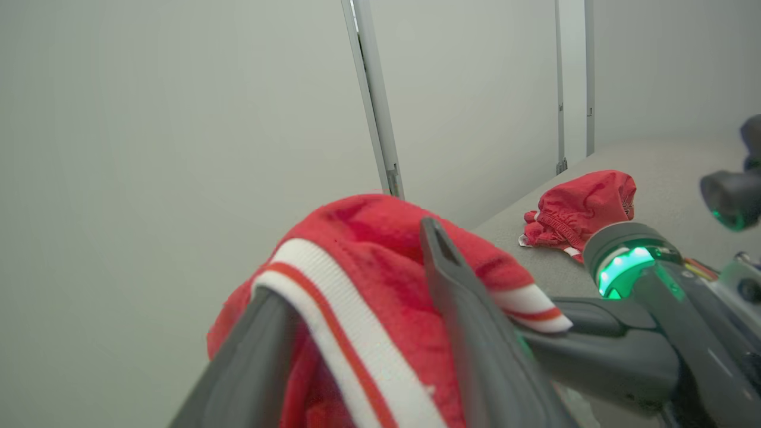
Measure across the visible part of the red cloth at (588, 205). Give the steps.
Real span ~ 17.0 cm
Edges: (541, 246), (625, 174)
Apparent span = sqrt((625 - 541)**2 + (246 - 174)**2) = 111 px
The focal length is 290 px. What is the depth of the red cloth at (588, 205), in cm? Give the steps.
Distance = focal length * real span / apparent span = 290 * 17.0 / 111 = 44.4 cm
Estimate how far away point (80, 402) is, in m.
0.454
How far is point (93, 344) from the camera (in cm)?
46.0
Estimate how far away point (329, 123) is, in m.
0.677
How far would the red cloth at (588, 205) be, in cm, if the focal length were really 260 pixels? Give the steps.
Distance = focal length * real span / apparent span = 260 * 17.0 / 111 = 39.8 cm
